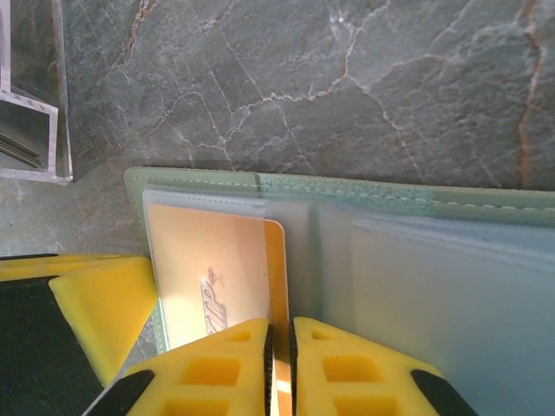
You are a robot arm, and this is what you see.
Input: Depth reading at the sleeve at x=276, y=269? (Unit: cm) Just the number.
Output: 9.0
Input: Depth reading at the surface at x=295, y=319? (Unit: cm) Just the number.
Output: 8.6
Input: Depth reading at the surface at x=388, y=22? (Unit: cm) Just the number.
Output: 6.6
Input: Depth reading at the surface at x=495, y=366? (Unit: cm) Just the number.
Output: 6.8
Input: Depth reading at the surface at x=293, y=254? (Unit: cm) Just the number.
Output: 8.8
